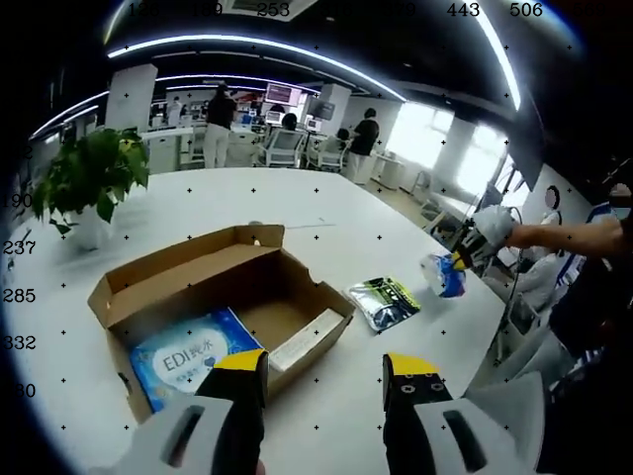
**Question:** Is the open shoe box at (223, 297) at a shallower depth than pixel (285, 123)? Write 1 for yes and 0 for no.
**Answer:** 1

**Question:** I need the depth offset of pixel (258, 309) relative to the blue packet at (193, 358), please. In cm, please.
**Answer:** 12.8

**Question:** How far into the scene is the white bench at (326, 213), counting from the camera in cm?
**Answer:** 70.3

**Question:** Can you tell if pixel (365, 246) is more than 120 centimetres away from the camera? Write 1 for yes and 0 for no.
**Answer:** 0

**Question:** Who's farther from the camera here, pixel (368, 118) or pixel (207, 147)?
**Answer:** pixel (368, 118)

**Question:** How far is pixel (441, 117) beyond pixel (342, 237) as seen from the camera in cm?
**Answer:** 276.8

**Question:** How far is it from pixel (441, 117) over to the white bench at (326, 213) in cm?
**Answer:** 478.6

